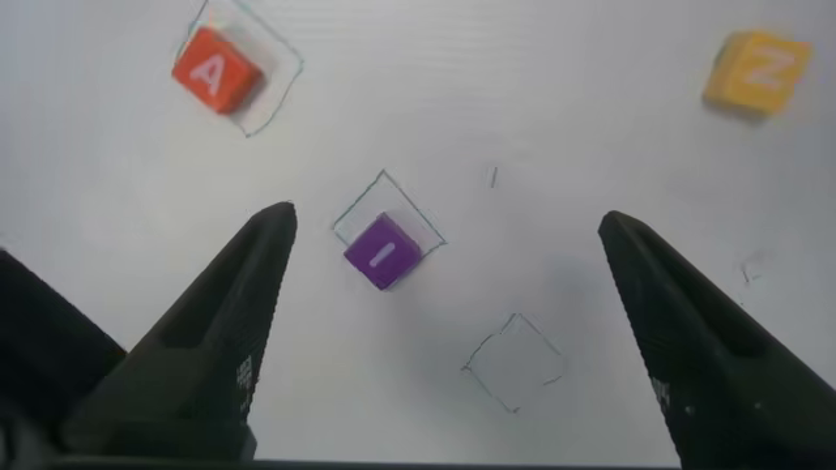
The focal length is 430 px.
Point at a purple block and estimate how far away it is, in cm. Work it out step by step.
Position in the image: (384, 253)
Edge pixels: (363, 232), (404, 273)
Size in pixels = sqrt((404 - 363)^2 + (273 - 232)^2) = 58 px
Actual size ≈ 3.1 cm
Distance = focal length * actual size / size in pixels = 430 * 3.1 / 58 = 23.0 cm
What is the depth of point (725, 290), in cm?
23.5
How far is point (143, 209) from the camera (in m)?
0.242
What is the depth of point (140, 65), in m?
0.222
